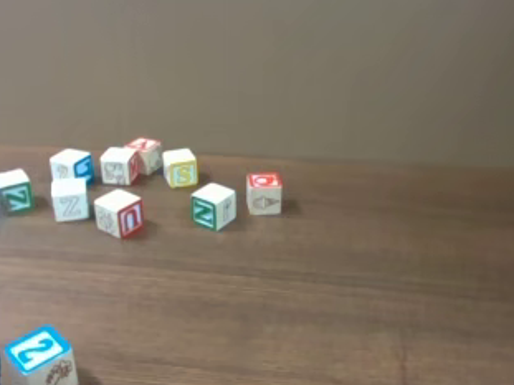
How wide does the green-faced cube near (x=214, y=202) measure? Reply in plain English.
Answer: Approximately 39 mm.
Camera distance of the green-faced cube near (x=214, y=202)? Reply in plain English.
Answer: The green-faced cube near (x=214, y=202) sits about 479 mm away.
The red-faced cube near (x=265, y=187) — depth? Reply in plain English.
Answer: Depth: 505 mm.
